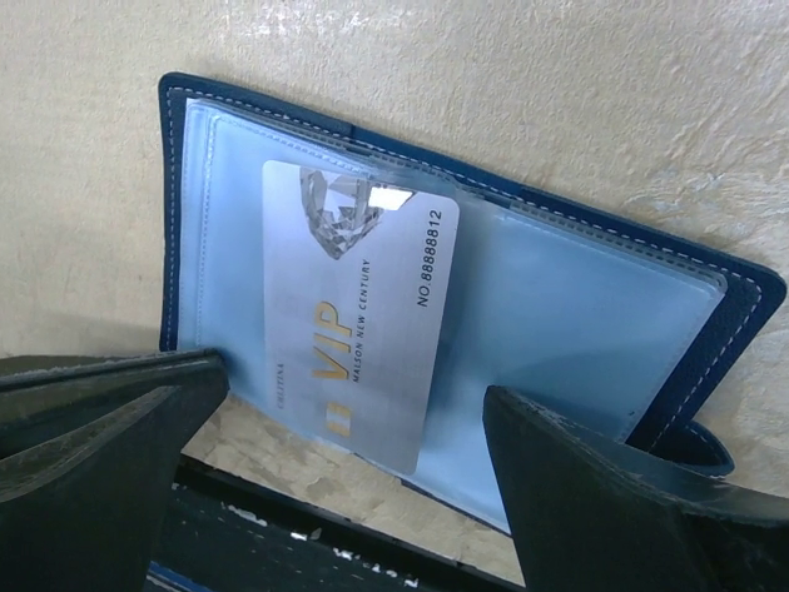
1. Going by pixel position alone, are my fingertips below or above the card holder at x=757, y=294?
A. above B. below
B.
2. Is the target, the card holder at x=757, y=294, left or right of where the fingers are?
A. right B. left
A.
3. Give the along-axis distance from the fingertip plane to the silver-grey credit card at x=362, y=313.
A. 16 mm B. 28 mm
A.
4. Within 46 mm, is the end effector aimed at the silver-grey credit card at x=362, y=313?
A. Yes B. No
A.
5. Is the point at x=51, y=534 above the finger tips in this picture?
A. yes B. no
B.
